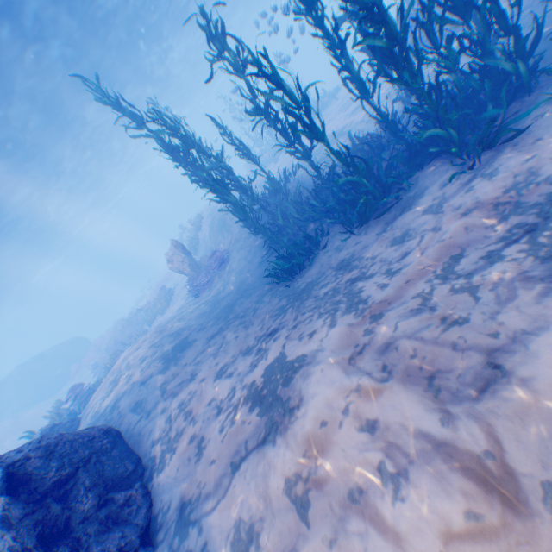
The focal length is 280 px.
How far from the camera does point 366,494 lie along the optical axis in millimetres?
2602

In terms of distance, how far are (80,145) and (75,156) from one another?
1.31 metres

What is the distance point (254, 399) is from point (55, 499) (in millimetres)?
3471

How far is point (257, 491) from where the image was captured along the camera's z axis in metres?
3.31

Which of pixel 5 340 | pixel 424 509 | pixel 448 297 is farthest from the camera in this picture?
pixel 5 340

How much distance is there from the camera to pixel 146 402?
713 cm

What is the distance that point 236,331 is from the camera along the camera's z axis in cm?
717

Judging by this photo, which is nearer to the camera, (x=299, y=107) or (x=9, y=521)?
(x=9, y=521)

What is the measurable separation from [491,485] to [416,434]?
0.59m

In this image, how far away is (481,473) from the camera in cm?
224

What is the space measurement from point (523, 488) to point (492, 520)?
345 mm

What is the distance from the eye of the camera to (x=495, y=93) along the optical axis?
568 cm

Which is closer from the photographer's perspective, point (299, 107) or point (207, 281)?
point (299, 107)

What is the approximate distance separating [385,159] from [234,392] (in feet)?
25.9

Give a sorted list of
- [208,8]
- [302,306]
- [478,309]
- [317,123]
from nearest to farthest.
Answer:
[478,309]
[302,306]
[317,123]
[208,8]

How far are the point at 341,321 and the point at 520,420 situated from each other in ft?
7.81

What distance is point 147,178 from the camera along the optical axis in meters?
59.8

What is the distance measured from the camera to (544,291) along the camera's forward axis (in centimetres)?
288

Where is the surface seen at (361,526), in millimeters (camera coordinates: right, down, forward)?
(779, 2275, 2506)

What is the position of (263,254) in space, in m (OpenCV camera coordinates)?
(-0.49, -0.84, 10.92)

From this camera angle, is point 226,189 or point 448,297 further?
point 226,189

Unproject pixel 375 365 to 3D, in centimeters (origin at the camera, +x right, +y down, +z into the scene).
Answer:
(118, 106, 327)

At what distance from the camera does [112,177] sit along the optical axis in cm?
3703
